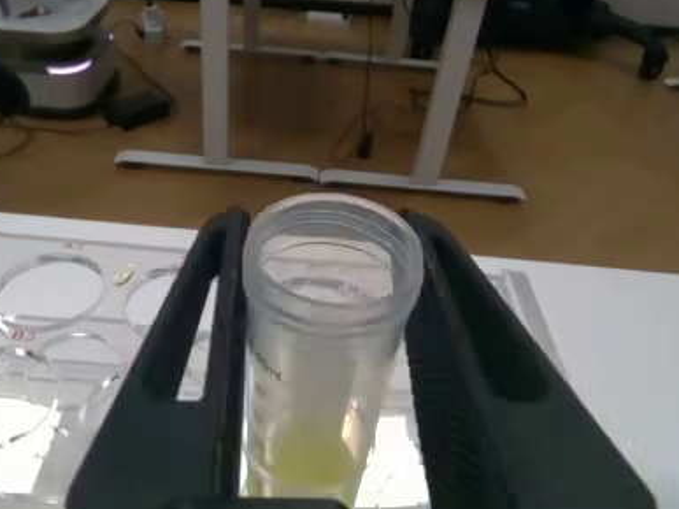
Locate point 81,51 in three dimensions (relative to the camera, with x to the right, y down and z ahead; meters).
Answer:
(-0.827, -0.650, 1.740)

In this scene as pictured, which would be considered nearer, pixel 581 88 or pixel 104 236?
pixel 104 236

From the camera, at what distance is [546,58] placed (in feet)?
8.78

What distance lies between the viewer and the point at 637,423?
23.2 cm

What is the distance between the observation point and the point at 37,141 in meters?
1.65

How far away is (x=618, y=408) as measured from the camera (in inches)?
9.31

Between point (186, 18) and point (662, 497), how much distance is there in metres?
2.85

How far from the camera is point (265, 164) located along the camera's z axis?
5.397 feet

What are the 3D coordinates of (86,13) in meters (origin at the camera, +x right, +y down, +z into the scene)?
(-0.813, -0.777, 1.746)

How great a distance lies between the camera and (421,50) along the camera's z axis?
8.310 ft

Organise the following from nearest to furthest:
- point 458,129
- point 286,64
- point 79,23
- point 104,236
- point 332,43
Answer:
point 104,236 → point 79,23 → point 458,129 → point 286,64 → point 332,43

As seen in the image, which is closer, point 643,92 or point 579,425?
point 579,425

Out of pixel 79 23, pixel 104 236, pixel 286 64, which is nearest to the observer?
pixel 104 236

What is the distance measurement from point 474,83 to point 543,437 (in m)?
2.44

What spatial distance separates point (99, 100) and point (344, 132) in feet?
2.74

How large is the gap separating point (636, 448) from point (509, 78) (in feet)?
7.99

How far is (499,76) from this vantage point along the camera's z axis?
2.45 metres

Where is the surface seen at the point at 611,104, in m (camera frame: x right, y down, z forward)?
(1.051, -0.585, 2.335)

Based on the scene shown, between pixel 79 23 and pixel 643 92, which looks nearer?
pixel 79 23

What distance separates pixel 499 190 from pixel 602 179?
1.346 feet

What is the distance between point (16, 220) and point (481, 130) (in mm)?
1919

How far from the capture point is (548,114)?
86.61 inches

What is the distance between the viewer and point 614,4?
117.84 inches
